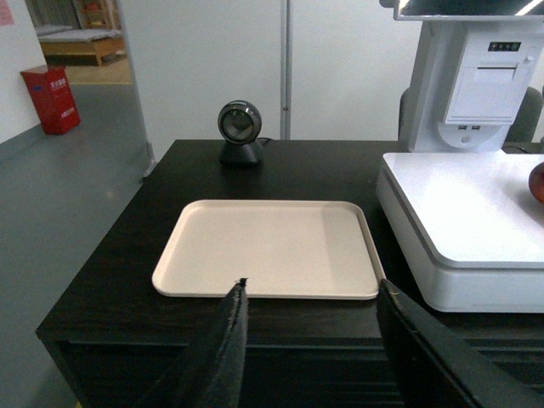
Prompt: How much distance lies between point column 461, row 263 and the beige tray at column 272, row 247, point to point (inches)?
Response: They're about 9.9 inches apart.

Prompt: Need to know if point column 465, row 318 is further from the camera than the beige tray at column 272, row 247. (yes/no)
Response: No

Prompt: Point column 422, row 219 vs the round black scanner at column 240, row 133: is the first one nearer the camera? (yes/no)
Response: Yes

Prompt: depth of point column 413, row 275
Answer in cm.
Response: About 42.7 centimeters from the camera.

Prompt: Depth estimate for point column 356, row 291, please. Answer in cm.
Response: Looks like 43.1 centimeters.

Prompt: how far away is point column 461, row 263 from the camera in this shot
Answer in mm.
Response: Approximately 355 millimeters.

